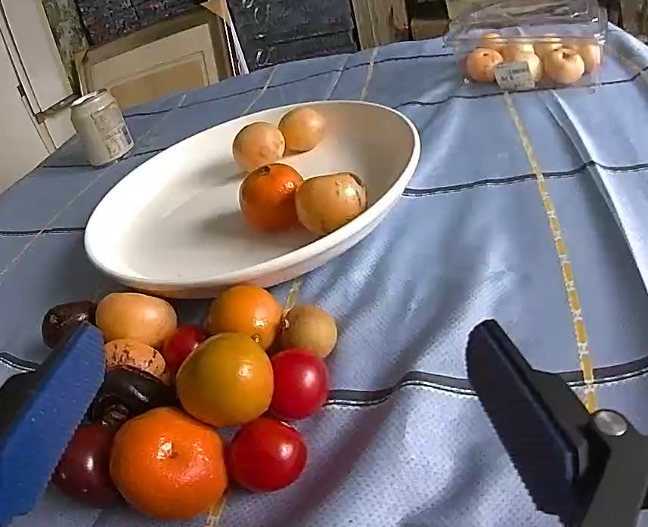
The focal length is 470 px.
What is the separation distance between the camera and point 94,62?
140.2 centimetres

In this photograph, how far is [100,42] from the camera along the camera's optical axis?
4.921 ft

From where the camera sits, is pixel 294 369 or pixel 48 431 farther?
pixel 294 369

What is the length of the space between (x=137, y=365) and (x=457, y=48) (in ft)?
1.439

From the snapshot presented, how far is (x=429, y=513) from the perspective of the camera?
0.151m

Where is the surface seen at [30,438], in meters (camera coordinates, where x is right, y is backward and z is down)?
(-0.054, -0.071, 0.036)

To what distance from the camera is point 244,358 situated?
17.2 cm

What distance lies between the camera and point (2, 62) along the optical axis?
119.7 centimetres

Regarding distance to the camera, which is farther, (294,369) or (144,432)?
(294,369)

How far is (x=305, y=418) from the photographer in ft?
0.659

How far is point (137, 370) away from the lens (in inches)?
7.75

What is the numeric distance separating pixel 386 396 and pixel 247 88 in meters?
0.555

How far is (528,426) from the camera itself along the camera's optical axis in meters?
0.082

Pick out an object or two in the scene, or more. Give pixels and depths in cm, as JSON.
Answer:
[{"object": "large orange", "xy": [168, 462], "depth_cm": 15.6}]

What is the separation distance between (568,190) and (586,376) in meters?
0.144

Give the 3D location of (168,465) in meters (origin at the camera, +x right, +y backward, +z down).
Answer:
(-0.055, -0.155, 0.077)

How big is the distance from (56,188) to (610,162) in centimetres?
59.4

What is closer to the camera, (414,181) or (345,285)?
(345,285)
